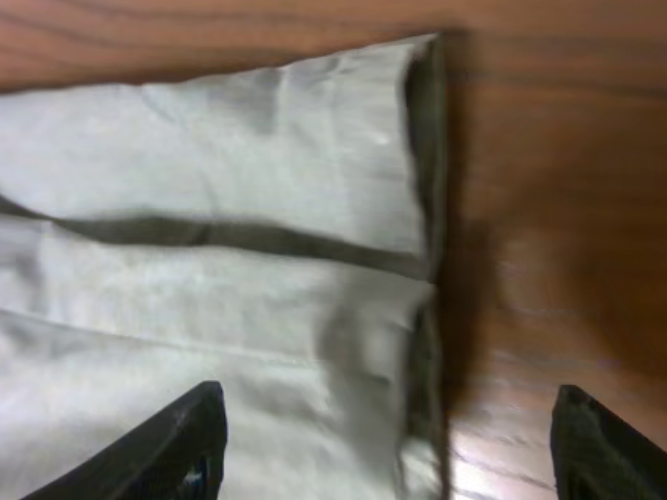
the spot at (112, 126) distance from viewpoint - 0.18 m.
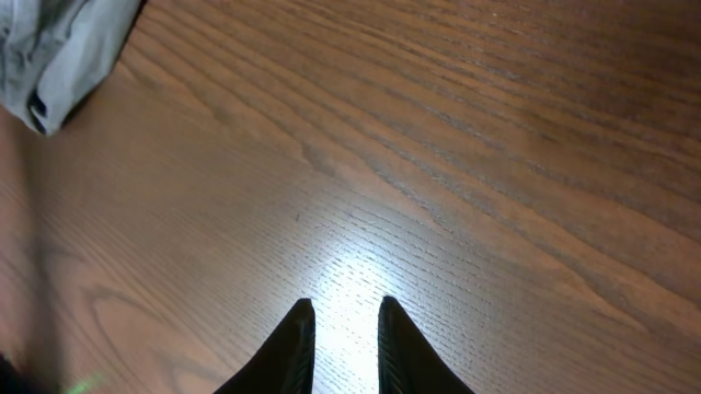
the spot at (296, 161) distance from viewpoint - 0.24 m.
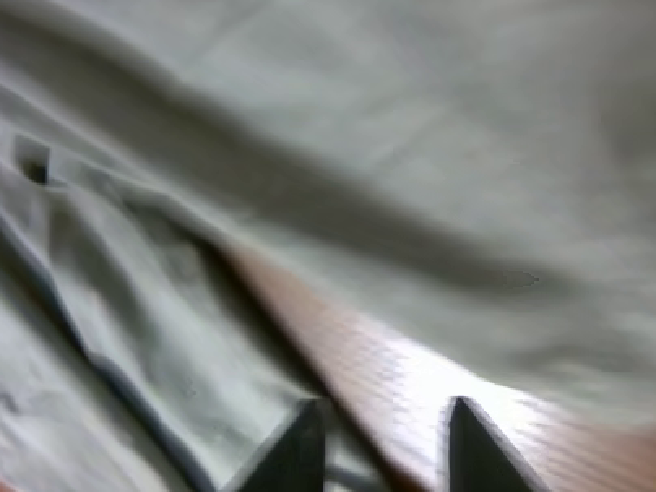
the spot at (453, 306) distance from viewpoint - 0.16 m.
